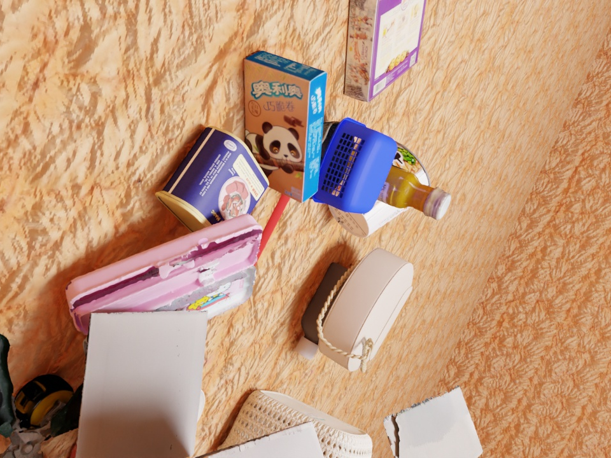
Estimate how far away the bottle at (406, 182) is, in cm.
81.0
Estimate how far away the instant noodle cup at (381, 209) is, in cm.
91.6
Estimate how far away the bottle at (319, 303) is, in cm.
105.5
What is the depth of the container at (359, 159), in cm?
74.7
